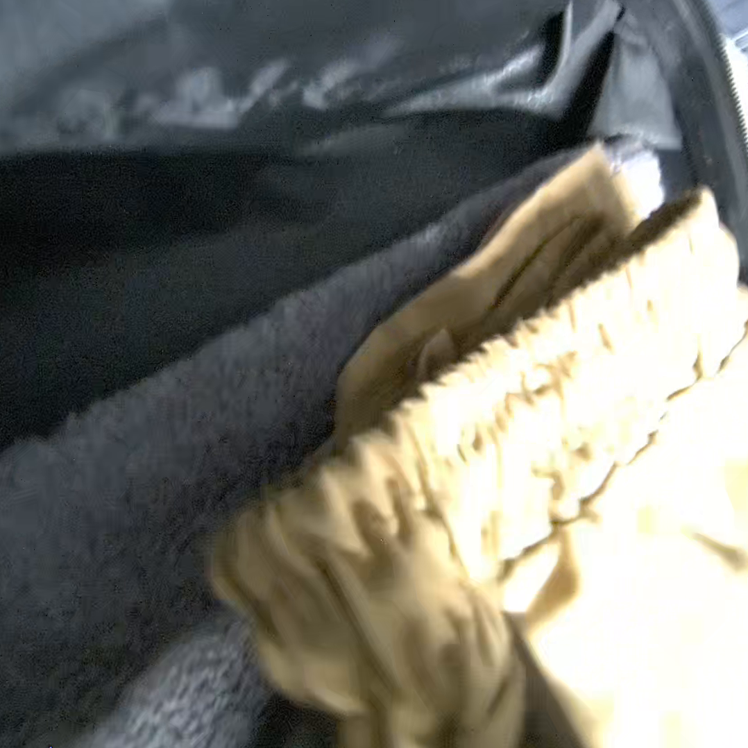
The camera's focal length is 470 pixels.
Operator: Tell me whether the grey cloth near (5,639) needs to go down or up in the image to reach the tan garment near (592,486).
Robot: up
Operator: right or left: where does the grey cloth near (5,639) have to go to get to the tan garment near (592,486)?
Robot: right
